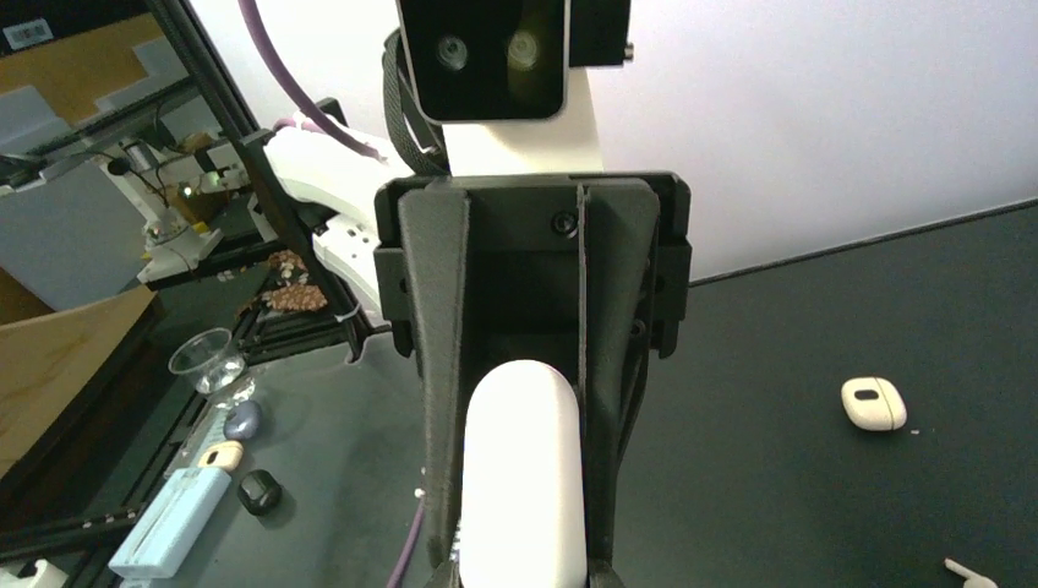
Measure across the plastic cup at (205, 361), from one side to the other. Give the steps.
Actual size ≈ 8.2 cm
Edges: (193, 337), (218, 388)
Size in the image = √((218 − 193)² + (388 − 337)²) = 57 px
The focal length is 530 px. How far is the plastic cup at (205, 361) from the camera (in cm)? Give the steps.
Depth = focal length × actual size / size in the image = 530 × 8.2 / 57 = 76.2 cm
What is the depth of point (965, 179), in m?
0.689
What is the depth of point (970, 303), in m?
0.554
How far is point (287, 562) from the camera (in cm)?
52.8
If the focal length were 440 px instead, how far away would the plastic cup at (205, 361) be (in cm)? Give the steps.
Depth = focal length × actual size / size in the image = 440 × 8.2 / 57 = 63.3 cm
